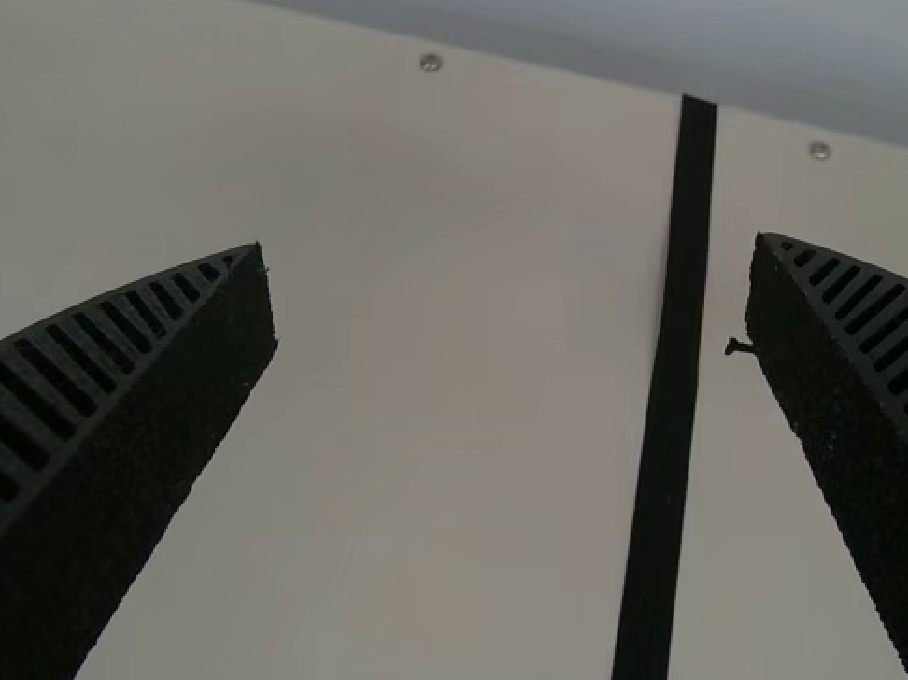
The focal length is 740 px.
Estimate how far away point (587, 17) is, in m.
0.487
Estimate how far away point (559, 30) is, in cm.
50.0
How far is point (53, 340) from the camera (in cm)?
8.9
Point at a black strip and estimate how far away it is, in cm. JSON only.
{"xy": [652, 566], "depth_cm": 34.1}
